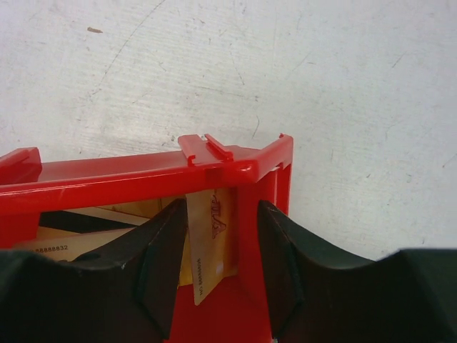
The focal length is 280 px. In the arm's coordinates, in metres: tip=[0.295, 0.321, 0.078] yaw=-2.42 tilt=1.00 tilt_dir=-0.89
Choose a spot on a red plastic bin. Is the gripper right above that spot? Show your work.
Red plastic bin: at (36, 187)
Where the gripper would land: (216, 206)
Error right in the picture ≈ -0.064 m
Error up in the picture ≈ 0.004 m
Picture right, in the arm's axes = (cos(yaw), sin(yaw)) = (cos(-2.42), sin(-2.42)) = (-0.751, -0.661)
Picture up, in the arm's axes = (-sin(yaw), cos(yaw)) = (0.661, -0.751)
Move = error right × picture right + error up × picture up = -0.064 × (-0.751, -0.661) + 0.004 × (0.661, -0.751) = (0.051, 0.039) m
Target = tip + move = (0.295, 0.321) + (0.051, 0.039) = (0.346, 0.360) m
Length of the move = √(0.051² + 0.039²) = 0.064 m
Lined up (within 0.02 m)? 0.064 ≥ 0.02, so no
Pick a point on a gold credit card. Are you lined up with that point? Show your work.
Gold credit card: at (221, 229)
Where the gripper would land: (216, 206)
Error right in the picture ≈ 0.002 m
Error up in the picture ≈ -0.015 m
Picture right, in the arm's axes = (cos(yaw), sin(yaw)) = (cos(-2.42), sin(-2.42)) = (-0.751, -0.661)
Picture up, in the arm's axes = (-sin(yaw), cos(yaw)) = (0.661, -0.751)
Move = error right × picture right + error up × picture up = 0.002 × (-0.751, -0.661) + (-0.015) × (0.661, -0.751) = (-0.011, 0.010) m
Target = tip + move = (0.295, 0.321) + (-0.011, 0.010) = (0.284, 0.331) m
Length of the move = √((-0.011)² + 0.010²) = 0.015 m
Lined up (within 0.02 m)? 0.015 < 0.02, so yes
